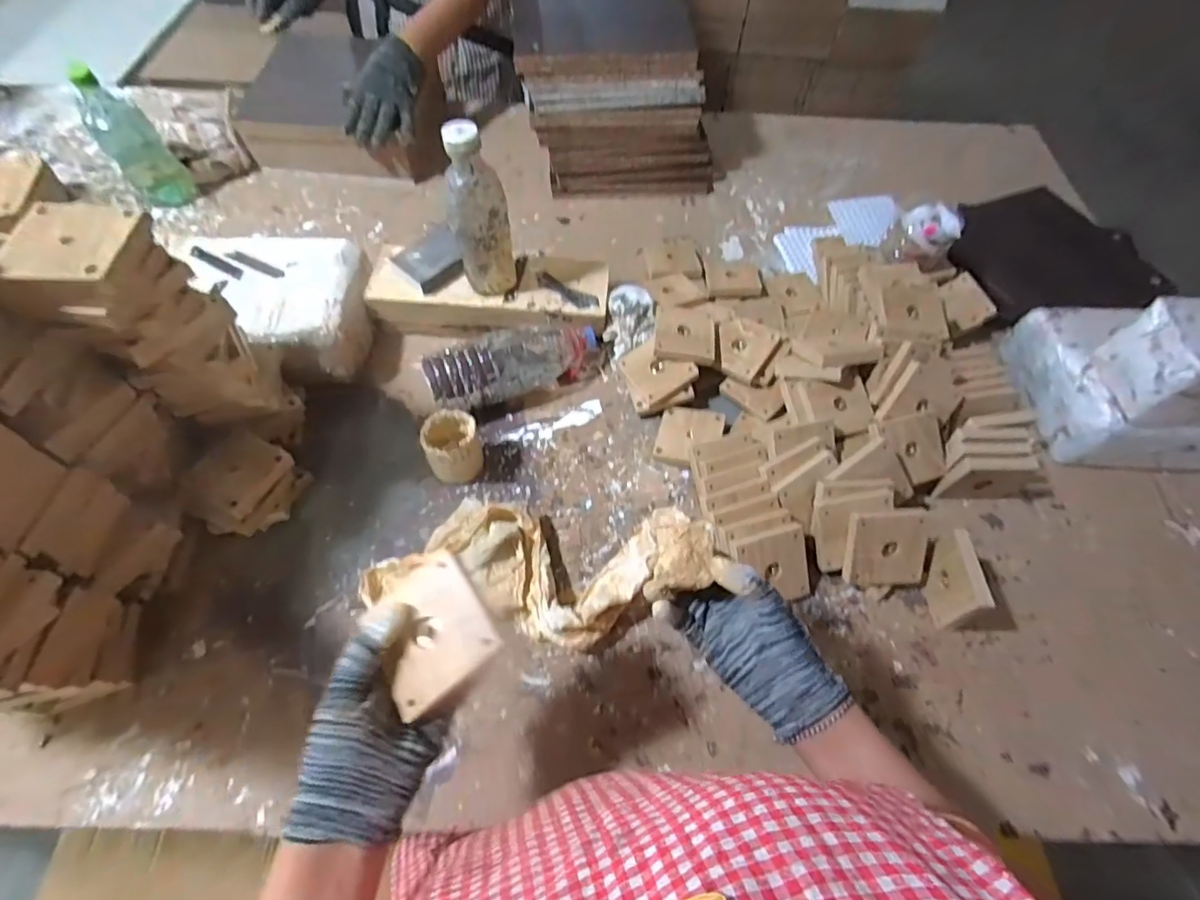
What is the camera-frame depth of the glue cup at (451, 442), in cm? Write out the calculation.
Edges: (451, 409), (451, 484)
Physical size parallel to the image plane ≈ 9.2 cm
Apparent size = 484 − 409 = 75 px
Focal length ≈ 540 px
Depth = focal length × physical size / apparent size = 540 × 9.2 / 75 = 66.2 cm
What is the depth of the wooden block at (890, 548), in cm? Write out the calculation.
Edges: (845, 547), (928, 547)
Physical size parallel to the image plane ≈ 9.1 cm
Apparent size = 928 − 845 = 83 px
Depth = focal length × physical size / apparent size = 540 × 9.1 / 83 = 59.2 cm
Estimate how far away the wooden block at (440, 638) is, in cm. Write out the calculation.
Edges: (399, 580), (461, 697)
Physical size parallel to the image plane ≈ 9.0 cm
Apparent size = √((461 − 399)² + (697 − 580)²) = 132 px
Depth = focal length × physical size / apparent size = 540 × 9.0 / 132 = 36.8 cm
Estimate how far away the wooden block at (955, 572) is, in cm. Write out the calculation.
Edges: (937, 536), (970, 621)
Physical size parallel to the image plane ≈ 9.9 cm
Apparent size = √((970 − 937)² + (621 − 536)²) = 91 px
Depth = focal length × physical size / apparent size = 540 × 9.9 / 91 = 58.7 cm
